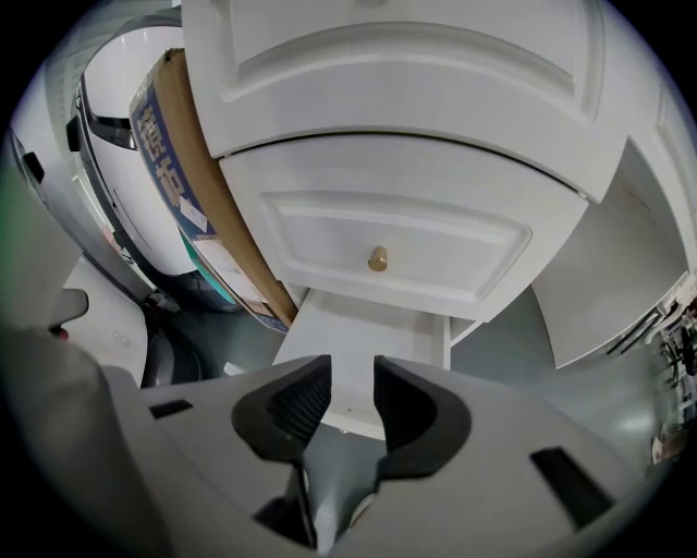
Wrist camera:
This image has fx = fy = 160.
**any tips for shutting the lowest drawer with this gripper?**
push gently on the middle of its front so it slides in straight.

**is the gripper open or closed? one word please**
open

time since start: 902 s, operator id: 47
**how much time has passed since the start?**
902 seconds

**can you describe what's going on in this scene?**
a gripper with two black fingers is facing a white cabinet with panelled fronts, and a drawer at the bottom is pulled out. a cardboard box with blue printing leans beside it on the left, next to a rounded white and black object. the floor is grey-green and there's some clutter off to the right.

**Would you say the brass knob near <378, 258> is behind the surface at <267, 288>, depth-wise, from the camera's view?**
No

**What's the length of the vector from the spot near <463, 256> to the brass knob near <378, 258>? [m]**
About 0.089 meters.

